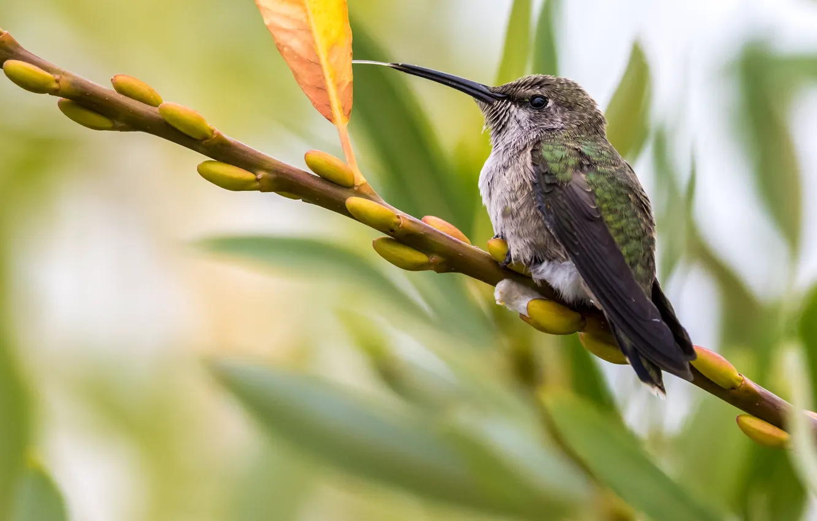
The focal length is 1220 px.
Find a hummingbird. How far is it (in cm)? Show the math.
Pixel: (573, 212)
Edge pixels: (416, 65), (686, 379)
Size in the image = sqrt((686 - 416)^2 + (379 - 65)^2) = 414 px
Actual size ≈ 8.1 cm
Depth = focal length * actual size / size in the image = 1220 * 8.1 / 414 = 23.9 cm
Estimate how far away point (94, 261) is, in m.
0.332
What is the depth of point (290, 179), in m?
0.165
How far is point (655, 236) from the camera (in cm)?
24.0
